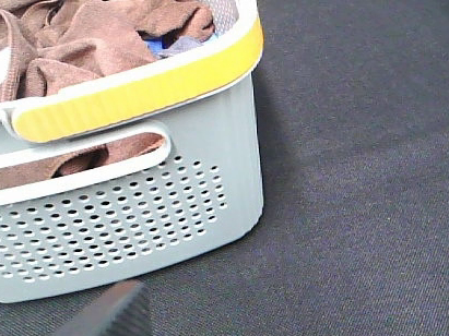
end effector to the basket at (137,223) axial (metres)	0.226
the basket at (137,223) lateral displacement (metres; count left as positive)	+0.105
